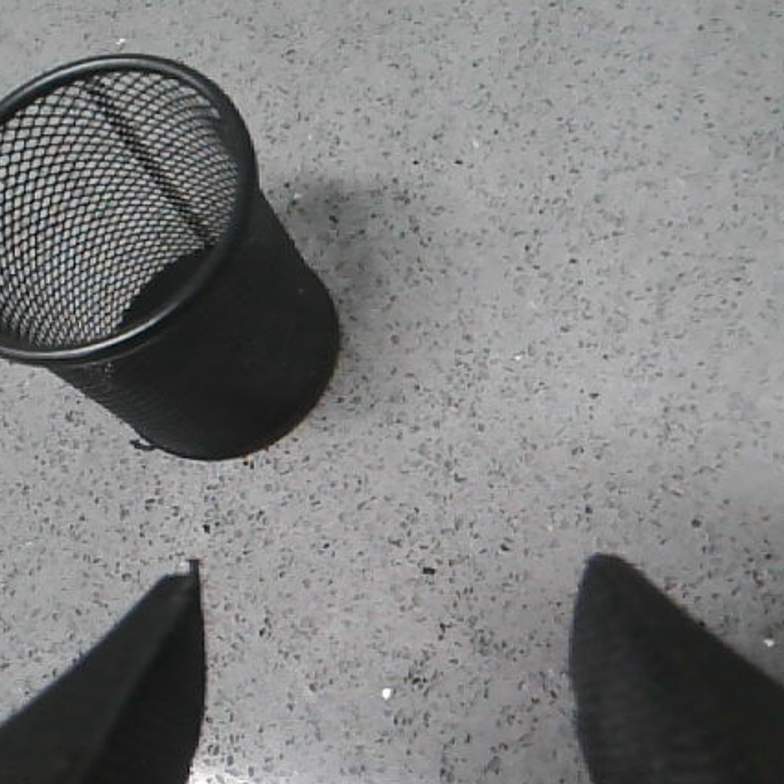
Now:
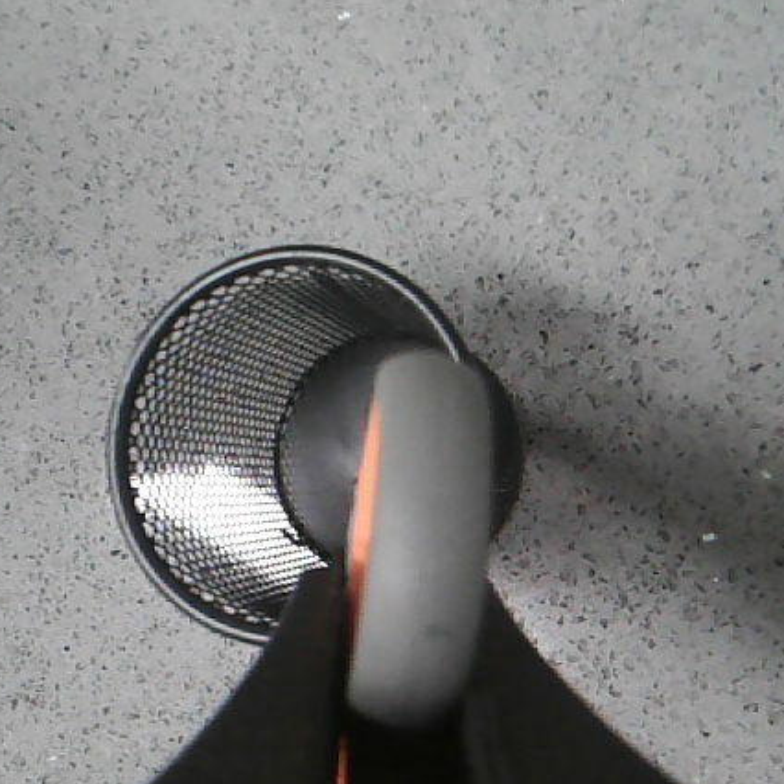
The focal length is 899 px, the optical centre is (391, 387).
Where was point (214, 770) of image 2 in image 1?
on the gripper
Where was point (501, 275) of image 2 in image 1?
[287, 184]
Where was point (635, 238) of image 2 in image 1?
[388, 129]
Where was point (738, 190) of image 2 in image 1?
[458, 77]
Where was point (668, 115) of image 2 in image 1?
[392, 42]
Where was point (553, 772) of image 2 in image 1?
on the gripper
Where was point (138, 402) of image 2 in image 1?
out of view
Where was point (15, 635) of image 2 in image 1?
out of view
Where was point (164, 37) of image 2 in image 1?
out of view
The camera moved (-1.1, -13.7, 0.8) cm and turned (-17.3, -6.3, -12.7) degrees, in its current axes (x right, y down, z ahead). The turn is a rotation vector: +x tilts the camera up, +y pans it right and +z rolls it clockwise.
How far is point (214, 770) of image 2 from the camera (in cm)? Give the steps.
In image 1: it moves with the camera, so can't triangulate
Estimated depth ≈ 7.1 cm
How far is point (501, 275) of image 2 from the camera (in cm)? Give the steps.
In image 1: (287, 184)
Lens distortion: small
Without the rotation = (287, 184) rotated by (17.3, 6.3, 12.7) degrees = (465, -139)
Parallax in y = -139 - 275 = -414 px
Pixels from centre = -139 - 387 = -526 px
Depth = (focal length × move down - pixels from centre × move ahead) / parallax = (899 × (-13.7) - (-526) × 0.8) / (-414) = (-12316.3 - (-420.8)) / (-414) = -11895.5 / (-414) = 28.7 cm
